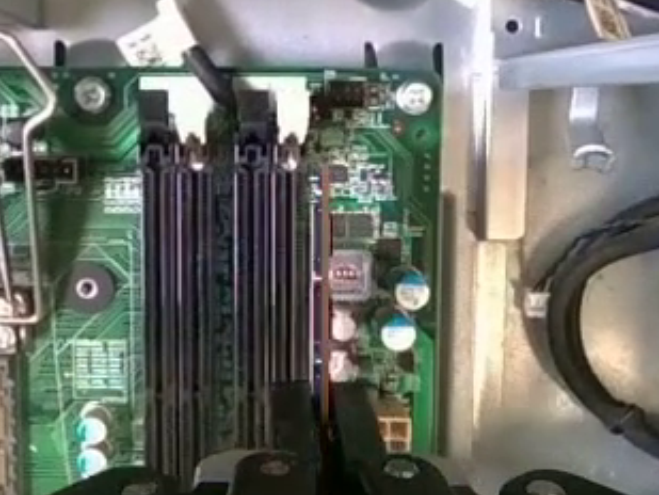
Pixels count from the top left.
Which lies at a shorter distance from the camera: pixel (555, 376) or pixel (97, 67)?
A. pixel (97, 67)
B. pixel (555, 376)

A. pixel (97, 67)

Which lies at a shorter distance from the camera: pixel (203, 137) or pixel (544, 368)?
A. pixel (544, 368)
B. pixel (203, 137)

B. pixel (203, 137)

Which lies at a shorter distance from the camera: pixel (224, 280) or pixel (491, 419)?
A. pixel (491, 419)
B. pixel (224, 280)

B. pixel (224, 280)

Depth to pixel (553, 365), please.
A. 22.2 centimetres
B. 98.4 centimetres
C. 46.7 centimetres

A. 22.2 centimetres

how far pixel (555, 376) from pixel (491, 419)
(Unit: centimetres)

2.0 centimetres.

